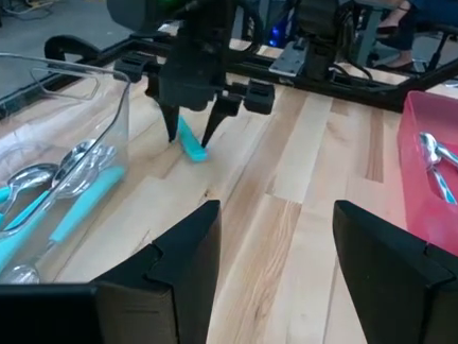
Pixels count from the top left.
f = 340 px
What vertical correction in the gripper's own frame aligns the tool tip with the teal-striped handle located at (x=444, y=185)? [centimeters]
Shift 12.4 centimeters down.
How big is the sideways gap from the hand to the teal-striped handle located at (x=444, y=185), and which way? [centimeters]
It comes to 23.6 centimeters to the right.
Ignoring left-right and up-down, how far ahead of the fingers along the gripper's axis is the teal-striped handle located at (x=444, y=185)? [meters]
0.292 meters or so.
